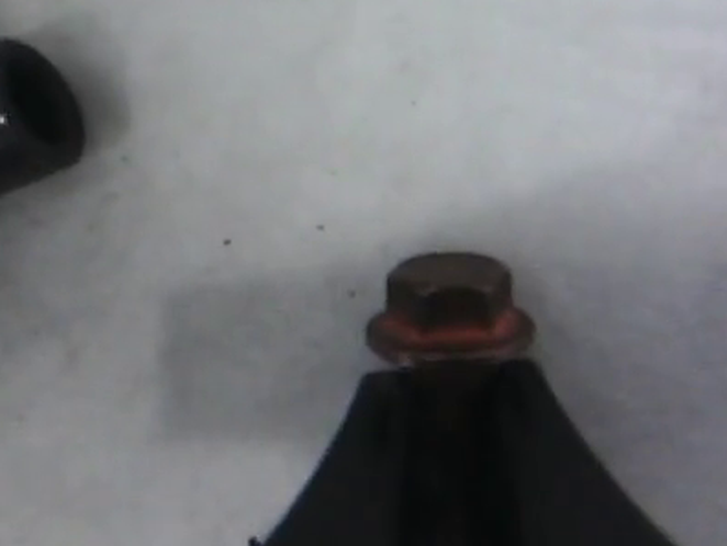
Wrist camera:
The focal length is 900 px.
[request] the camera and the surface at (x=524, y=511) more than 59 millimetres apart? Reply YES or NO.
[reply] YES
[request] Pick the nearer of the surface at (x=384, y=475) and the surface at (x=579, y=403).
[reply] the surface at (x=384, y=475)
[request] Is the distance from the camera to the surface at (x=81, y=239) greater than the distance to the surface at (x=274, y=543)? Reply YES or NO.
[reply] YES
[request] Estimate the camera's range to the surface at (x=448, y=168).
[reply] approximately 114 millimetres
[request] Need depth of the surface at (x=166, y=460) from the camera.
[reply] approximately 129 millimetres
